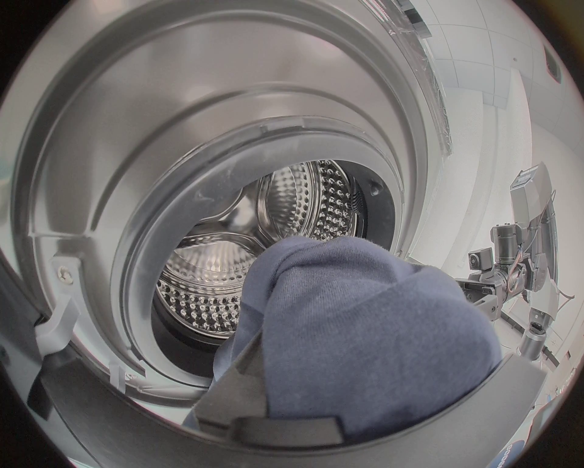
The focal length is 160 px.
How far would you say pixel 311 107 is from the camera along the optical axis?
69 millimetres

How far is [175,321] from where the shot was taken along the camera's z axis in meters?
0.144

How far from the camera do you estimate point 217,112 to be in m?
0.050

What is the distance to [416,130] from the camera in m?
0.125

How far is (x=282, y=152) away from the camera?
0.067 metres

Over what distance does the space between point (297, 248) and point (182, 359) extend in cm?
16.4

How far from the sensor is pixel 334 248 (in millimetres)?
93

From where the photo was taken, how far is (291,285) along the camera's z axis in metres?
0.089

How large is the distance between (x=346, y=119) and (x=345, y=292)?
0.340ft

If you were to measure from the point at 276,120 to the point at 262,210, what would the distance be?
329mm

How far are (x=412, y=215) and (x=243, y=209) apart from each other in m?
0.338

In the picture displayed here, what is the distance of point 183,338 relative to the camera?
139 mm

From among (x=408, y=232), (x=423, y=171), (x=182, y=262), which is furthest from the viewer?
(x=182, y=262)

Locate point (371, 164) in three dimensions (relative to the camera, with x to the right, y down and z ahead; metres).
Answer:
(0.059, -0.052, 0.105)

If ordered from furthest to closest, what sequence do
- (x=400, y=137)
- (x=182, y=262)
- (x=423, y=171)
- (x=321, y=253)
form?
(x=182, y=262), (x=423, y=171), (x=400, y=137), (x=321, y=253)

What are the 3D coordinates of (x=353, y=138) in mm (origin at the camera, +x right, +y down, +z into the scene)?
(39, -60, 87)

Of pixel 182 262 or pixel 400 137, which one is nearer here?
pixel 400 137

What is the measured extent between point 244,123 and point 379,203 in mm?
167

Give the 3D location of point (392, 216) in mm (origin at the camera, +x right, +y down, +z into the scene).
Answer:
(119, -20, 169)

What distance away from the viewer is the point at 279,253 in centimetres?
10.7

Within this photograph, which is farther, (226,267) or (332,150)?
(226,267)

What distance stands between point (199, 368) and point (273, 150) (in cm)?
22.0

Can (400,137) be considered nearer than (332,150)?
No
